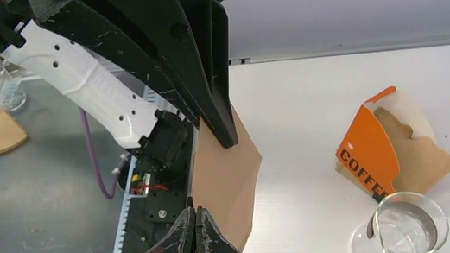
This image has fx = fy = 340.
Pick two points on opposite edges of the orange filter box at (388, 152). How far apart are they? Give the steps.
Physical size: about 13.2 cm
Opposite edges: (354, 181), (427, 121)
Size in the image = sqrt((427 - 354)^2 + (181 - 121)^2) = 94 px
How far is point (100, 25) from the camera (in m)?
0.13
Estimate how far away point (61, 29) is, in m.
0.13
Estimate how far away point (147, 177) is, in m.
0.62
